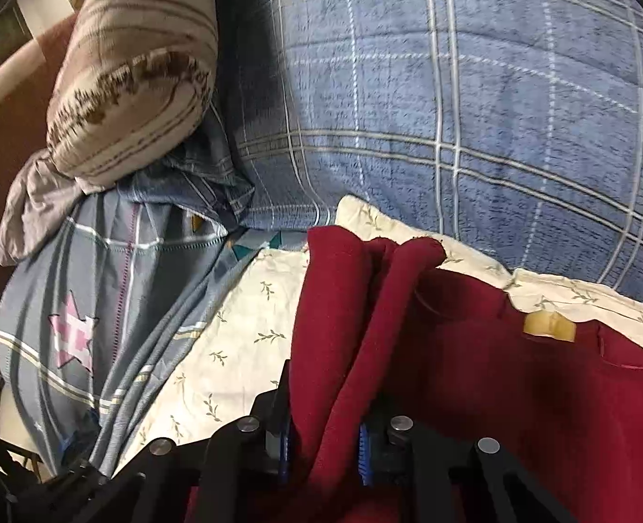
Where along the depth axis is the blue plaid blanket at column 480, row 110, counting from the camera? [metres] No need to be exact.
About 0.16 metres.
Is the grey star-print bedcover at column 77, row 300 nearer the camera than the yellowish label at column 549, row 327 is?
No.
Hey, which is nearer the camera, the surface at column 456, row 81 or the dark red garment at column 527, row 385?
The dark red garment at column 527, row 385.
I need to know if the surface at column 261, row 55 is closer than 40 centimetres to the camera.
Yes.
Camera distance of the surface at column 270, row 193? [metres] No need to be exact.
About 0.32 metres.
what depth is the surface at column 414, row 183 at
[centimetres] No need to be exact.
About 22 centimetres.
